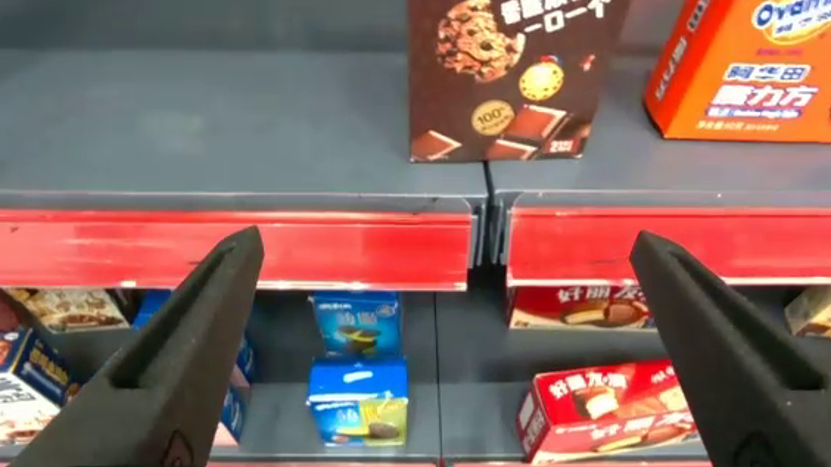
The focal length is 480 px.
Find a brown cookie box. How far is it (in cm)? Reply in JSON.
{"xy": [509, 52], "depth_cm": 19.5}
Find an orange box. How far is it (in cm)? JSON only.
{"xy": [774, 69], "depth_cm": 21.6}
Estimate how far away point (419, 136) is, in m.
0.228
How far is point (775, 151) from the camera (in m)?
0.241
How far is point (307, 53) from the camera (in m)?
0.309
